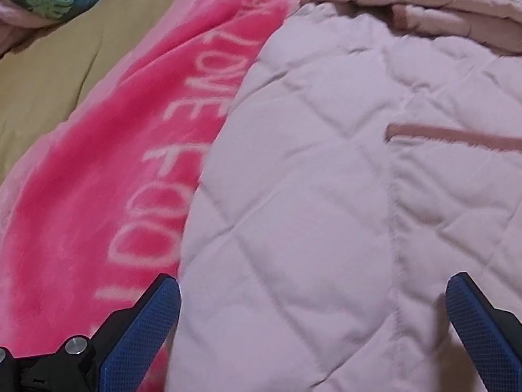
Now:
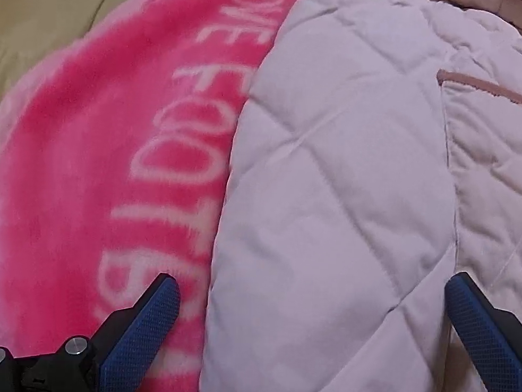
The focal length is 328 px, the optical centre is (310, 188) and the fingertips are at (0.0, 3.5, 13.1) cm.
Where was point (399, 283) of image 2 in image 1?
[323, 360]
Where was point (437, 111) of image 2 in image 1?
[382, 173]
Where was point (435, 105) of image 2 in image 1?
[379, 166]
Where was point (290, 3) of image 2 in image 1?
[248, 67]
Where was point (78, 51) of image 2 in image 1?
[60, 138]
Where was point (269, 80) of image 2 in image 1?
[214, 165]
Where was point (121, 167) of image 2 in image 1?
[101, 252]
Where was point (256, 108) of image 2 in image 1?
[202, 196]
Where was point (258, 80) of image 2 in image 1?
[207, 164]
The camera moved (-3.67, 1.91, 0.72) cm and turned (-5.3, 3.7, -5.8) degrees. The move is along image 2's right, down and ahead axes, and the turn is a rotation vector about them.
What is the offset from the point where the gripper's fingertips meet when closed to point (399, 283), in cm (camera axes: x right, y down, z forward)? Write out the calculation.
Match in image 1: (323, 360)
Lens distortion: noticeable, but triangulation still works here
Without the rotation = (323, 360) rotated by (5.3, -3.7, 5.8) degrees = (286, 323)
Disparity in x = 286 - 399 = -113 px
Pixels from centre = 286 - 310 = -24 px
Depth = (focal length * move right - pixels from centre * move ahead) / disparity = (328 * (-3.67) - (-24) * 0.72) / (-113) = (-1203.76 - (-17.28)) / (-113) = -1186.48 / (-113) = 10.5 cm
Right of the camera: about 3.0 cm
Down from the camera: about 3.2 cm
From the fingertips = (right, down, depth) - fingertips = (3.0, 3.2, 10.5) - (0.0, 3.5, 13.1) = (3.0, -0.3, -2.6) cm
Between the fingers? maybe
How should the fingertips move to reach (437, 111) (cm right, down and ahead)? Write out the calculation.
Match in image 1: (382, 173)
Lens distortion: too large to triangulate
Estimated depth: about 14.3 cm
Right of the camera: about 6.0 cm
Down from the camera: about -3.6 cm
From the fingertips = (right, down, depth) - fingertips = (6.0, -3.6, 14.3) - (0.0, 3.5, 13.1) = (6.0, -7.1, 1.2) cm
Between the fingers? no
